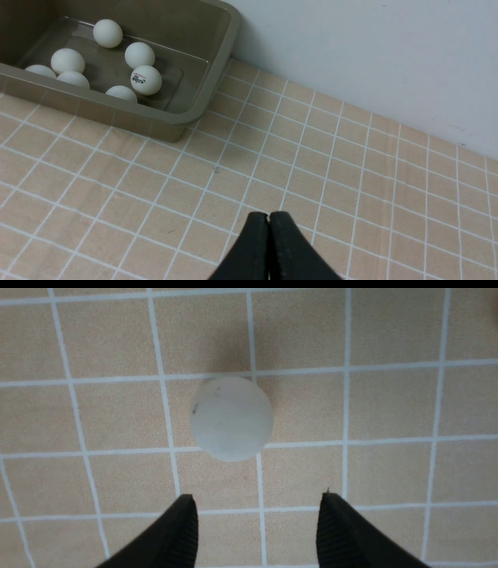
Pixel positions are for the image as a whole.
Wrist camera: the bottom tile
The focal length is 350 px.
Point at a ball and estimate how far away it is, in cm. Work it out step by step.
Position in the image: (231, 419)
Edge pixels: (231, 376), (231, 461)
Size in the image = 461 - 376 = 85 px
Actual size: about 4.0 cm
Distance from the camera = focal length * actual size / size in the image = 350 * 4.0 / 85 = 16.5 cm
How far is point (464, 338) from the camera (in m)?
0.178
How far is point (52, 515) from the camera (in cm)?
20.9
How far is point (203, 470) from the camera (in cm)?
20.0
